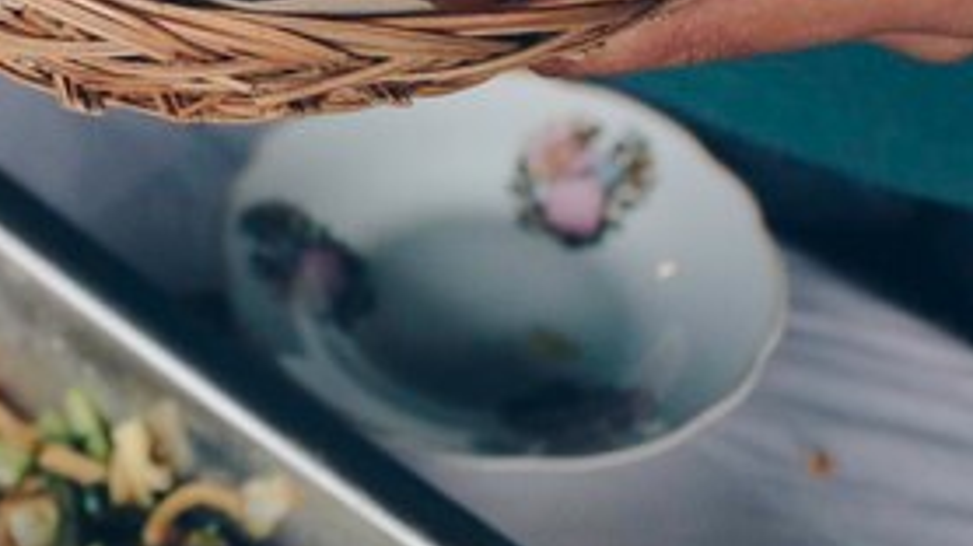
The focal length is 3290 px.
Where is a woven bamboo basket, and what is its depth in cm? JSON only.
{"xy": [194, 40], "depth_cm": 58.7}
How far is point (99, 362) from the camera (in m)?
0.725
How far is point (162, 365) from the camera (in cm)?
70.9
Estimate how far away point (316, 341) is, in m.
0.751
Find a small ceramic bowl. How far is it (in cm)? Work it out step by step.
Pixel: (505, 271)
Edge pixels: (225, 243), (785, 306)
Size in the image = sqrt((785 - 225)^2 + (306 - 243)^2) = 564 px
True size ≈ 13.1 cm
Depth = focal length * true size / size in the image = 3290 * 13.1 / 564 = 76.4 cm
